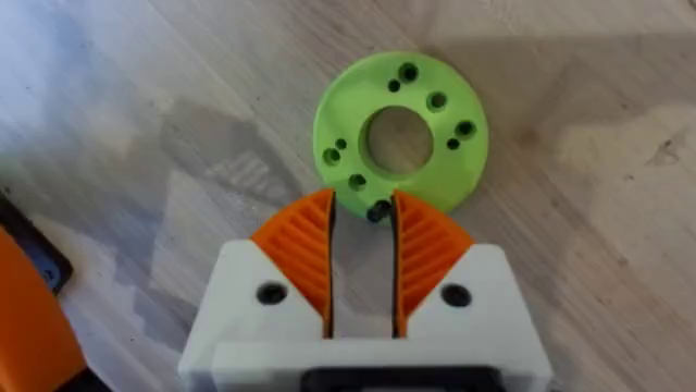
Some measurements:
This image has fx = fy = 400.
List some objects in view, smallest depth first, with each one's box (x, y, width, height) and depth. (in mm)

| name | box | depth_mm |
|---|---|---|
| green ring | [313, 52, 175, 165] | 191 |
| black plastic part | [366, 200, 25, 23] | 211 |
| black plastic part | [0, 195, 73, 99] | 286 |

